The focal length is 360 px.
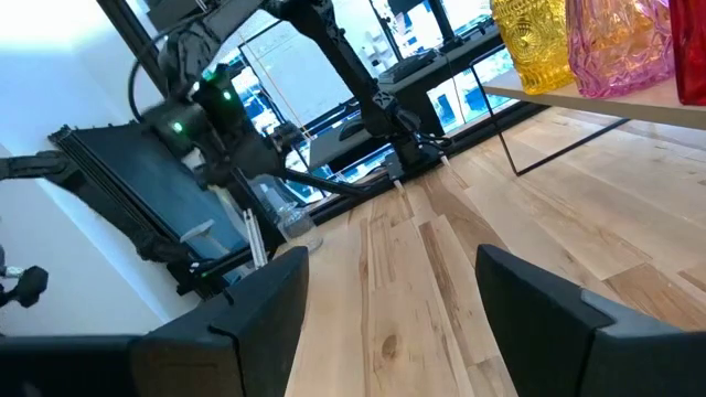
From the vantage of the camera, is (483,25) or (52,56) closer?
(483,25)

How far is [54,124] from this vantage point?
2.80 meters

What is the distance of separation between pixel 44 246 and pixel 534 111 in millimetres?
3240

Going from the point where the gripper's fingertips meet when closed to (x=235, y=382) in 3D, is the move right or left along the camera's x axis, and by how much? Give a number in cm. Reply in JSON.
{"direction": "left", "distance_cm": 3.1}

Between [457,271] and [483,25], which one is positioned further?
[483,25]

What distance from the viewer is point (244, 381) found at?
6.1cm

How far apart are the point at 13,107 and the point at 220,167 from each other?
123.11 inches

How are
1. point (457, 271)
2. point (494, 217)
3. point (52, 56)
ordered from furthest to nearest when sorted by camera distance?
point (52, 56) → point (494, 217) → point (457, 271)

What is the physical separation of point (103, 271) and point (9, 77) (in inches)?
63.26

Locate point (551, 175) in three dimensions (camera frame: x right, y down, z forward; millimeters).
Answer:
(259, -32, 484)

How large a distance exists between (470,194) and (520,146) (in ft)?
0.51

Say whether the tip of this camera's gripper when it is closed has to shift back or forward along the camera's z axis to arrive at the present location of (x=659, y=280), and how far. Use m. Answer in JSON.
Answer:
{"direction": "forward", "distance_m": 0.163}

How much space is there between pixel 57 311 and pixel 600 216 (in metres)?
3.48

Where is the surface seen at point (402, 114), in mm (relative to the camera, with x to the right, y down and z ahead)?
(84, -171, 716)

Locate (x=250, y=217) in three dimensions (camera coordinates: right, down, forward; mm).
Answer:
(-240, 40, 786)

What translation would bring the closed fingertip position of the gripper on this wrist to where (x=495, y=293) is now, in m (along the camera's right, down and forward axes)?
(0.024, 0.006, -0.017)

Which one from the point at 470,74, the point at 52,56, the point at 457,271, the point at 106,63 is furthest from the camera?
the point at 106,63

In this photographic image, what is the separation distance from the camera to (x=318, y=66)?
131.24 inches

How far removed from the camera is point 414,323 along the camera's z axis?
1.215 feet

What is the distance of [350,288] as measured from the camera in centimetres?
49.7

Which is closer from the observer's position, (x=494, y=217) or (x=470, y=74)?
(x=494, y=217)

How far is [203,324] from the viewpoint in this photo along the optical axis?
61mm

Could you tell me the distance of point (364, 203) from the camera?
772 millimetres

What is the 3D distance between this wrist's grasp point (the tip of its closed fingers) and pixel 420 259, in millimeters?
371

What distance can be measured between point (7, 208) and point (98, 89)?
1.40 meters

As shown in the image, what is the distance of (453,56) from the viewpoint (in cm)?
110.1

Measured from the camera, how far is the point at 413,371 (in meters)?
0.32
